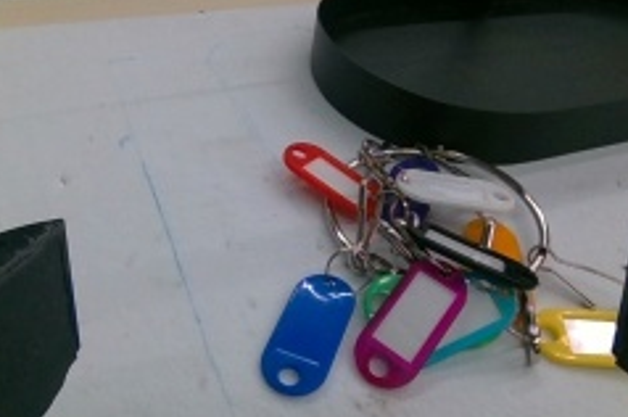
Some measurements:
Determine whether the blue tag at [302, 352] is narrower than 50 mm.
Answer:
Yes
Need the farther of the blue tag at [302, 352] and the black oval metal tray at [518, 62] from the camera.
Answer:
The black oval metal tray
